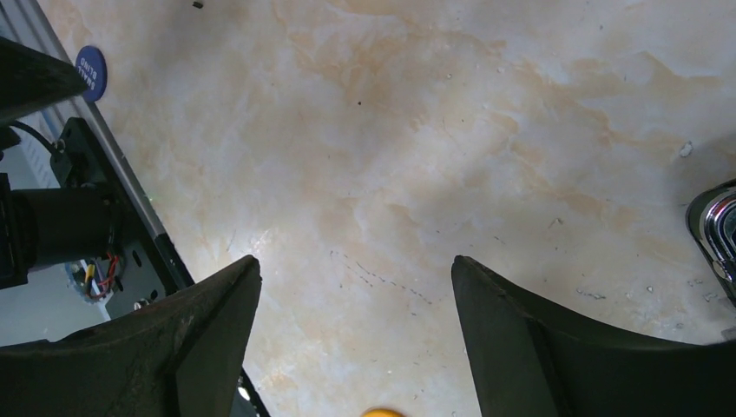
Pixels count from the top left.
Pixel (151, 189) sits 0.314 m from the camera.
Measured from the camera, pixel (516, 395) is 0.089 m away.
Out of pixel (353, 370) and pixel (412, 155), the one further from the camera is pixel (353, 370).
